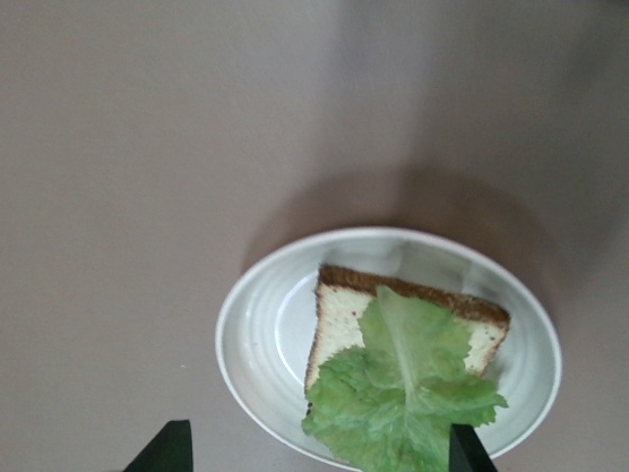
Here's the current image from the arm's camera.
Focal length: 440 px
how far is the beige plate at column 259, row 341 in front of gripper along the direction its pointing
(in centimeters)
roughly 10.9 centimeters
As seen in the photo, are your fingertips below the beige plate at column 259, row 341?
yes
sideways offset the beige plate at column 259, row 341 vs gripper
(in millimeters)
left 46 millimeters
